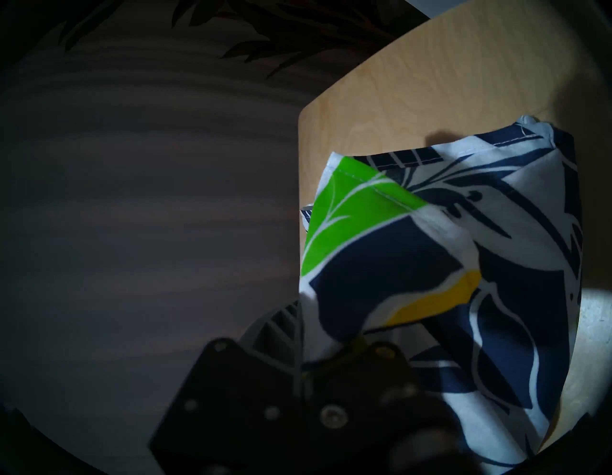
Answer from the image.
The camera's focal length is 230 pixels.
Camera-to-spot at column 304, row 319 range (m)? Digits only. 0.093
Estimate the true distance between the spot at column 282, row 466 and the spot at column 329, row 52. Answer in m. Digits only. 1.276
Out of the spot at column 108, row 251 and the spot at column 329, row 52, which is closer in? spot at column 108, row 251
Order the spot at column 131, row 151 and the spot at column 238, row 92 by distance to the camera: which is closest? spot at column 131, row 151
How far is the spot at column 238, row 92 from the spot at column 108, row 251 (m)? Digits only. 0.692
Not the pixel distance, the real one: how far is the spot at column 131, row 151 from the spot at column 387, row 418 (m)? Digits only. 0.872
